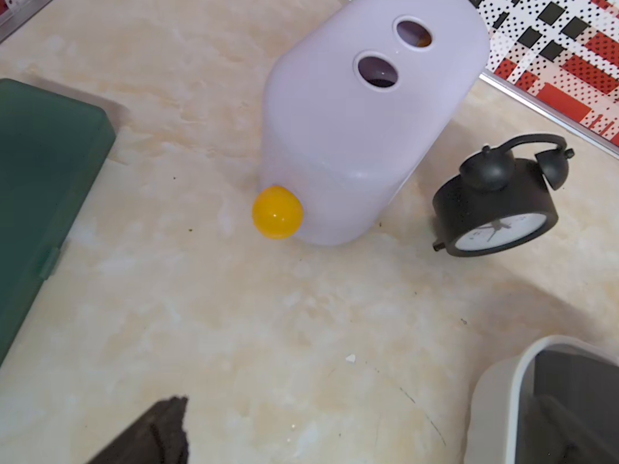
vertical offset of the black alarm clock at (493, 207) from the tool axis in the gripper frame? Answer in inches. 1.5 in down
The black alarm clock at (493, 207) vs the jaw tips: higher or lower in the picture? higher
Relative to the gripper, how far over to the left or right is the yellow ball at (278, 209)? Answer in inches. 1.7 in left
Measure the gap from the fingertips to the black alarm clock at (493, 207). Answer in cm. 20.5 cm
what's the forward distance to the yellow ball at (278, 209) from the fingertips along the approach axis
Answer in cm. 13.9 cm
